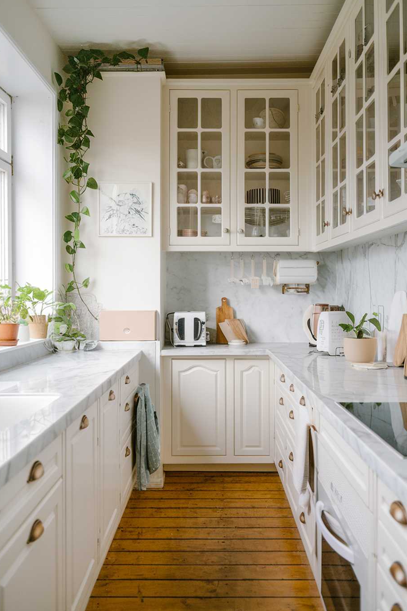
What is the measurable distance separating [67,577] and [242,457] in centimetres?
161

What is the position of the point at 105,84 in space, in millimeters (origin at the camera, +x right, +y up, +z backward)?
(-634, 1429, -2623)

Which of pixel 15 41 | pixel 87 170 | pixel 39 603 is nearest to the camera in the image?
pixel 39 603

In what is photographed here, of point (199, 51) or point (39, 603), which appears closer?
point (39, 603)

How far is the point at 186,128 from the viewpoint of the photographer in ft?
9.11

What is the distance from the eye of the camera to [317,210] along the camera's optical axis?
2631 millimetres

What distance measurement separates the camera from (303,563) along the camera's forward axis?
6.01ft

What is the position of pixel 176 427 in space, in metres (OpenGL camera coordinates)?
(-0.18, -0.80, -2.71)

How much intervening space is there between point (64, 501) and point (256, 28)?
259 centimetres

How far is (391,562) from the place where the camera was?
854 mm

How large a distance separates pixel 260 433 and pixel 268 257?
1264mm

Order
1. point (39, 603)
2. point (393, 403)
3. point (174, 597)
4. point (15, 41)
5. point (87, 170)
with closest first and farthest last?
point (39, 603) → point (393, 403) → point (174, 597) → point (15, 41) → point (87, 170)

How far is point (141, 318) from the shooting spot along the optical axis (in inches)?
103

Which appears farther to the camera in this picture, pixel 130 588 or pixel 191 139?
pixel 191 139

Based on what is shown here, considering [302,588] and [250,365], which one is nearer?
[302,588]

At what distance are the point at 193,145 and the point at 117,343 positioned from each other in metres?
1.44

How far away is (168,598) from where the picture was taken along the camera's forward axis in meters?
1.64

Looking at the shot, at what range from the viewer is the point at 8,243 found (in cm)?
244

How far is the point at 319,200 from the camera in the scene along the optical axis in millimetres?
2583

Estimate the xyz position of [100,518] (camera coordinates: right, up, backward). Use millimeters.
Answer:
(-417, -869, -1693)

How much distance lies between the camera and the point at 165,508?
2339 millimetres

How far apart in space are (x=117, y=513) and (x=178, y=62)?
280cm

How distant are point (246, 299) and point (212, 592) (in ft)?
6.21
